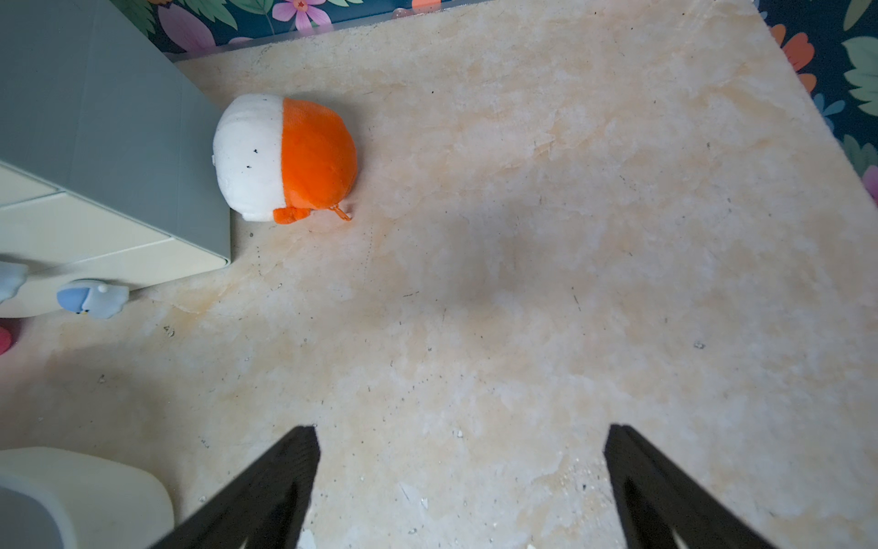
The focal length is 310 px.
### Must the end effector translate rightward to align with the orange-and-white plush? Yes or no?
No

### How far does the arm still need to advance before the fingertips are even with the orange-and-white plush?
Approx. 15.6 centimeters

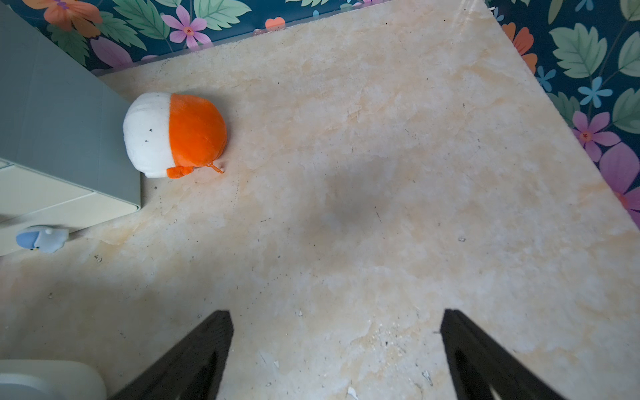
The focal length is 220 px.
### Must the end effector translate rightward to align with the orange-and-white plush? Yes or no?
No

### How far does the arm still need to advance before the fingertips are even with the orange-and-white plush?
Approx. 16.7 centimeters

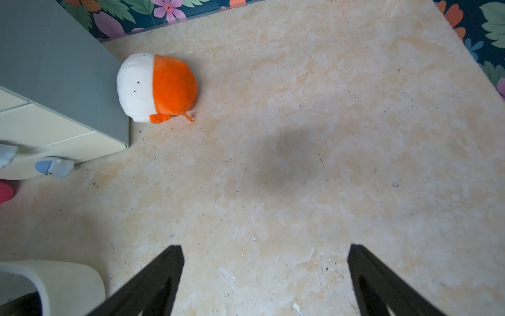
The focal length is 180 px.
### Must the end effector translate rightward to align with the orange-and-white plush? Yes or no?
No

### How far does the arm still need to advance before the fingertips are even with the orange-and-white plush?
Approx. 17.0 centimeters

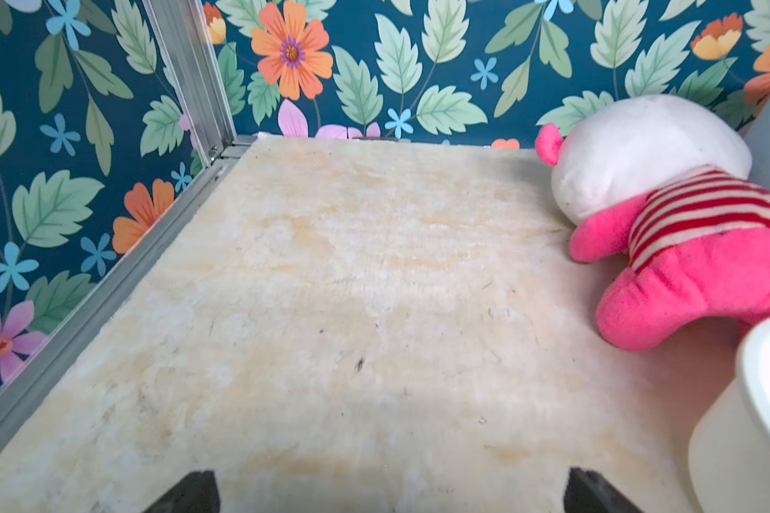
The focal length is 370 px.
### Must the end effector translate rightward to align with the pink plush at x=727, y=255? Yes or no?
Yes

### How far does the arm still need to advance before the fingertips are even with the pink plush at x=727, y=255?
Approx. 9.7 centimeters

